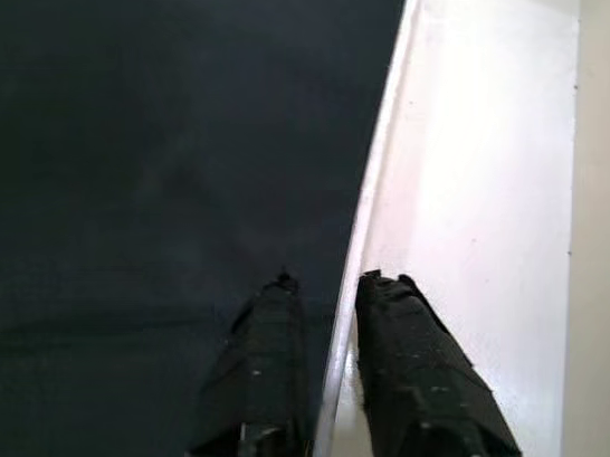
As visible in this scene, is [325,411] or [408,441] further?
[325,411]

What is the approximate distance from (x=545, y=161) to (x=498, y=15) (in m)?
0.07

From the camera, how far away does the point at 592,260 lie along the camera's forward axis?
16.3 cm

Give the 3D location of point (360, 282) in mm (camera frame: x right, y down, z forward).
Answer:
(12, 12, 97)

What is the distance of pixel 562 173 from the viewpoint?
0.607 feet

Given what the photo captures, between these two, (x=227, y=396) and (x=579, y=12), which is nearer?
(x=227, y=396)

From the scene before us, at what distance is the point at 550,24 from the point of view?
0.20 metres

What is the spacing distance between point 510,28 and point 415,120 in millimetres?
68

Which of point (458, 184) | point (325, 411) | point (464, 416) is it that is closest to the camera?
point (464, 416)

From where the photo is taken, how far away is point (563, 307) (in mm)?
163

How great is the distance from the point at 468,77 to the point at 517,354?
0.355 ft

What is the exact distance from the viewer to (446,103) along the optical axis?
18.0 cm

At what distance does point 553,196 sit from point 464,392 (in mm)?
142

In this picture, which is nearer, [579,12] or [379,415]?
[379,415]

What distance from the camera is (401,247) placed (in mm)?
156

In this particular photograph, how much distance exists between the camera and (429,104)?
7.00 inches

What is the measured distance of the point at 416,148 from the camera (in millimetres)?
171

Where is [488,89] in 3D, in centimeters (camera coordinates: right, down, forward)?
(7.4, -5.6, 18.7)

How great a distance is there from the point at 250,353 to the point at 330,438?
27 mm

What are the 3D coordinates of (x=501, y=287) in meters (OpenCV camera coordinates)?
(0.068, 0.021, 0.159)

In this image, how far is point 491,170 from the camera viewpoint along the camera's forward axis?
175 millimetres

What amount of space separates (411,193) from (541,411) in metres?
0.08

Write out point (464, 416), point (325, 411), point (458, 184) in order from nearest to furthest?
point (464, 416) → point (325, 411) → point (458, 184)
